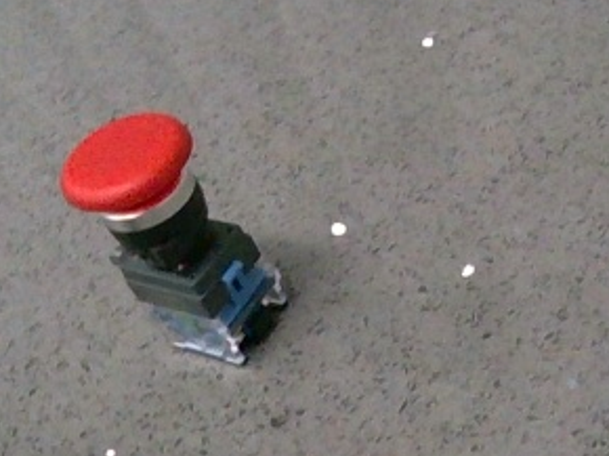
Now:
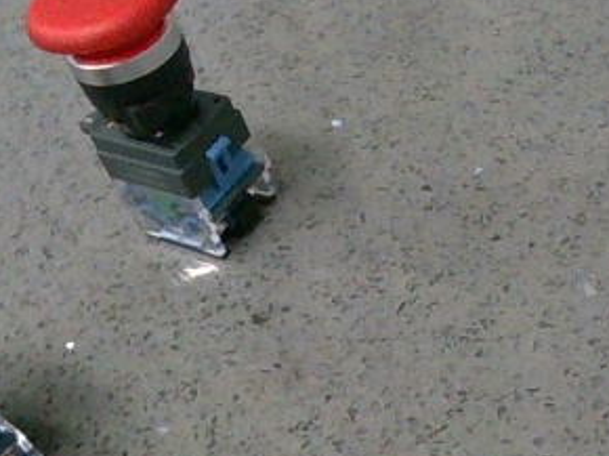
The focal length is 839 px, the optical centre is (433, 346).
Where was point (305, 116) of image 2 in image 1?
[311, 223]
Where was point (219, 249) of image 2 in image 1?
[238, 357]
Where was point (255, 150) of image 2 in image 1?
[265, 266]
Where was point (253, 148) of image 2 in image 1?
[263, 264]
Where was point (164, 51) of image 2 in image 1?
[181, 197]
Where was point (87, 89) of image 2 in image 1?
[115, 233]
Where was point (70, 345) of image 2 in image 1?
[110, 453]
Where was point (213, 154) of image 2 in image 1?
[228, 278]
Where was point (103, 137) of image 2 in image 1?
[131, 269]
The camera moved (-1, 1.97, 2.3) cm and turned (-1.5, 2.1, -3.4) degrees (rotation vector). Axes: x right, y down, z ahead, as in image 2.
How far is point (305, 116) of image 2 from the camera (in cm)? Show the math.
Match in image 1: (311, 223)
Lens distortion: small
Corrected for the turn = (311, 223) rotated by (1.5, -2.1, 3.4) degrees = (287, 192)
Disparity in y = 192 - 116 = 76 px
Pixels from centre = 192 - 346 = -154 px
Depth = (focal length * move down - pixels from centre * move ahead) / disparity = (839 * 1.97 - (-154) * 2.3) / 76 = (1652.83 - (-354.2)) / 76 = 2007.03 / 76 = 26.4 cm
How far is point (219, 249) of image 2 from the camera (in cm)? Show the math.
Match in image 1: (238, 357)
Lens distortion: small
Corrected for the turn = (238, 357) rotated by (1.5, -2.1, 3.4) degrees = (206, 322)
Disparity in y = 322 - 249 = 73 px
Pixels from centre = 322 - 346 = -24 px
Depth = (focal length * move down - pixels from centre * move ahead) / disparity = (839 * 1.97 - (-24) * 2.3) / 73 = (1652.83 - (-55.2)) / 73 = 1708.03 / 73 = 23.4 cm
